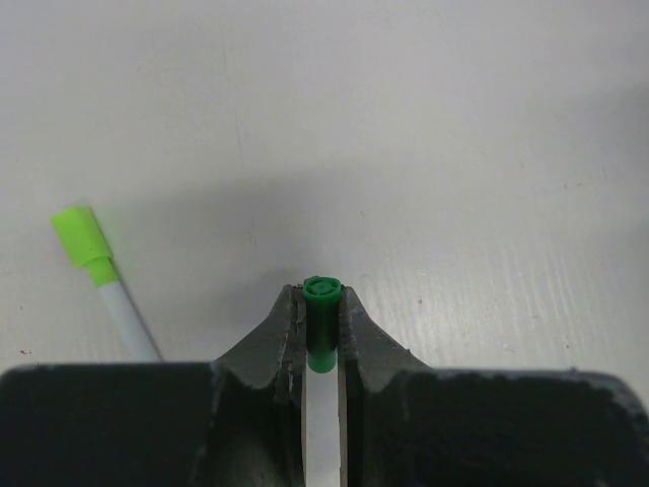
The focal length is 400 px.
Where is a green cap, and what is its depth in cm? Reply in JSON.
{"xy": [321, 318], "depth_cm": 12.8}
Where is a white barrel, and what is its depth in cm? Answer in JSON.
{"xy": [322, 427], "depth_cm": 16.9}
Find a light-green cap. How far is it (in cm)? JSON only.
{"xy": [84, 236], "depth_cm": 16.2}
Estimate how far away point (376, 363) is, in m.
0.077
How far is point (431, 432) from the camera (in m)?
0.032
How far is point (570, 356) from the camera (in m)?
0.176
